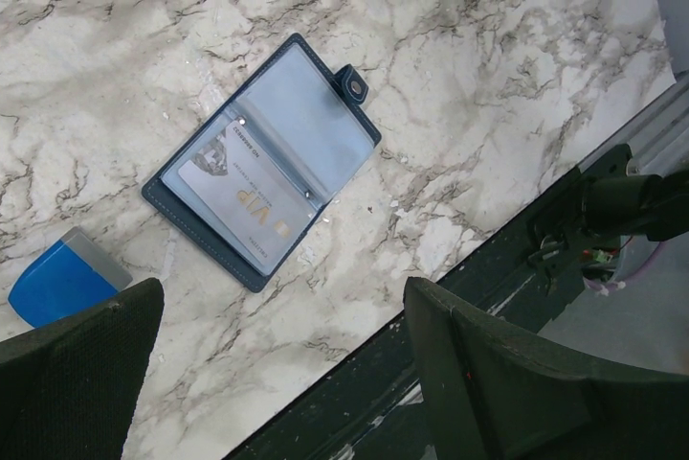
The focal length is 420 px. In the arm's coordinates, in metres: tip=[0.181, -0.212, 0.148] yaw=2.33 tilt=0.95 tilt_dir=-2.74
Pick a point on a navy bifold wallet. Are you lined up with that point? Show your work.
Navy bifold wallet: at (244, 187)
Spot straight below the gripper: (196, 261)
Error right in the picture ≈ 0.029 m
Error up in the picture ≈ 0.048 m
Picture right, in the arm's axes = (cos(yaw), sin(yaw)) = (cos(2.33), sin(2.33)) = (-0.688, 0.725)
Picture up, in the arm's axes = (-sin(yaw), cos(yaw)) = (-0.725, -0.688)
Move = error right * picture right + error up * picture up = 0.029 * (-0.688, 0.725) + 0.048 * (-0.725, -0.688) = (-0.055, -0.012) m
Target = tip + move = (0.181, -0.212) + (-0.055, -0.012) = (0.126, -0.224) m
Distance to move = sqrt((-0.055)^2 + (-0.012)^2) = 0.056 m
Lined up (within 0.02 m)? 0.056 >= 0.02, so no
